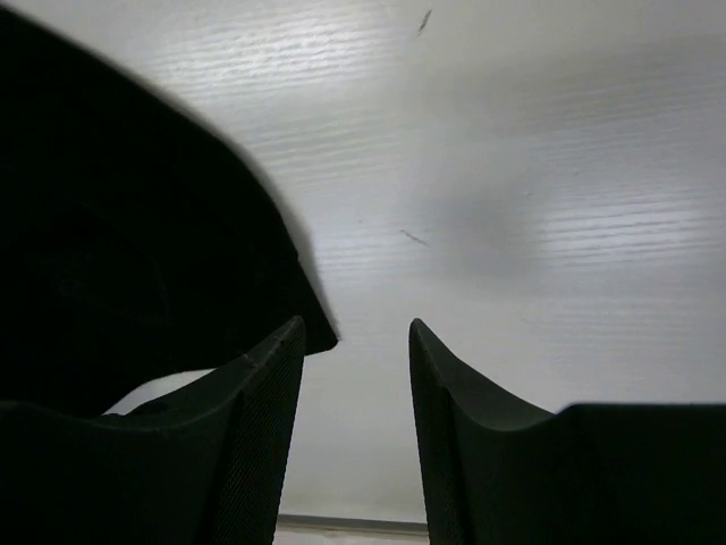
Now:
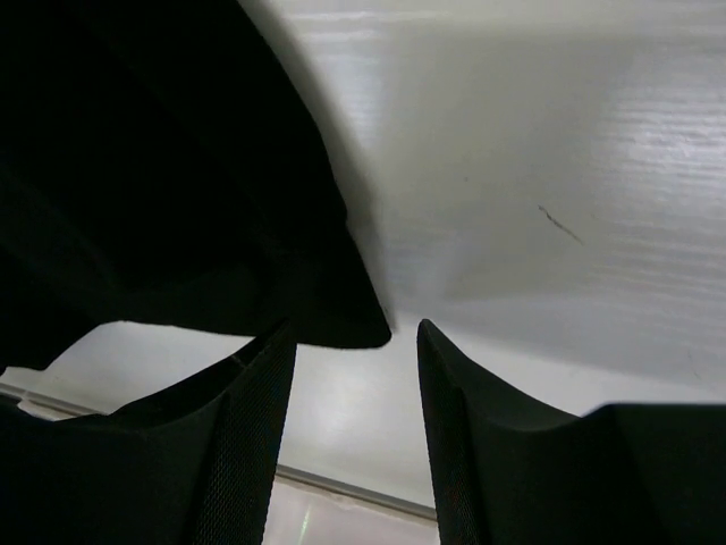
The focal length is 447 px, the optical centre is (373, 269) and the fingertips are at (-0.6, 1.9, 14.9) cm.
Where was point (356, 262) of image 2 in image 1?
[306, 290]
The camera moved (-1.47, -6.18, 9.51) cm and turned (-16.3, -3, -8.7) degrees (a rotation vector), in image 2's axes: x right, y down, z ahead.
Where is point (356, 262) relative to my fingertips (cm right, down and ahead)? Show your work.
Same point in image 1: (306, 290)
Lens distortion: small
With the camera's turn undone = (306, 290) rotated by (16.3, 3, 8.7) degrees = (336, 153)
Parallax in y = 153 - 262 = -109 px
Pixels from centre = 153 - 269 = -116 px
Depth = (focal length × move down - pixels from centre × move ahead) / parallax = (447 × (-6.18) - (-116) × 9.51) / (-109) = (-2762.46 - (-1103.16)) / (-109) = -1659.3 / (-109) = 15.2 cm
Right of the camera = (x - centre x) × depth / focal length = (356 - 373) × 15.2 / 447 = -0.6 cm
Down from the camera = (y - centre y) × depth / focal length = (262 - 269) × 15.2 / 447 = -0.2 cm
From the fingertips = (right, down, depth) - fingertips = (-0.6, -0.2, 15.2) - (-0.6, 1.9, 14.9) = (0.0, -2.1, 0.3) cm
Would the fingertips close on that exact spot? no
